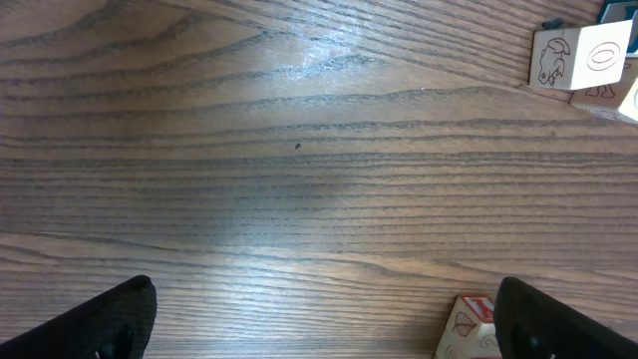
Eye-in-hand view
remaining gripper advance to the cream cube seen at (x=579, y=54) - 0.102 m
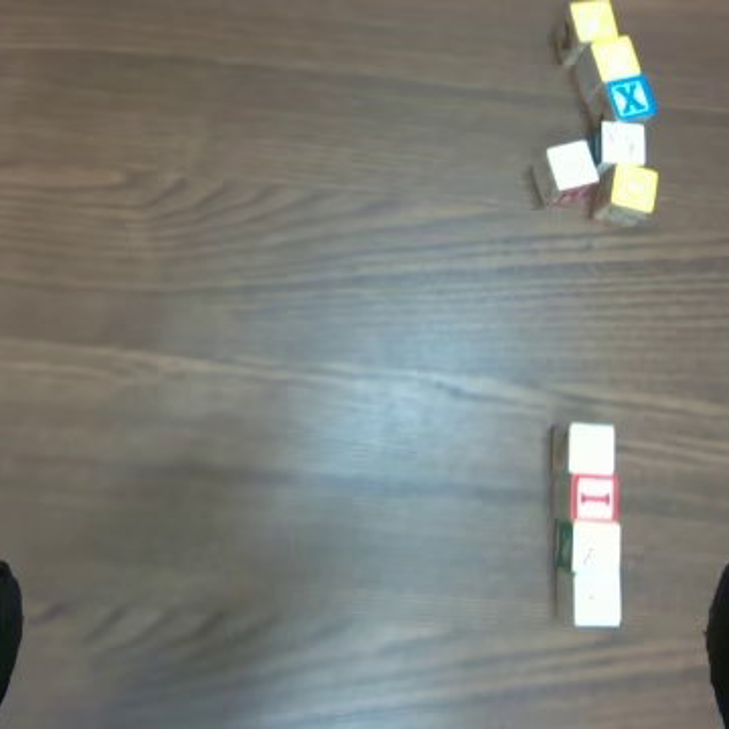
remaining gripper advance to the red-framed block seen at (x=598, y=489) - 0.267 m
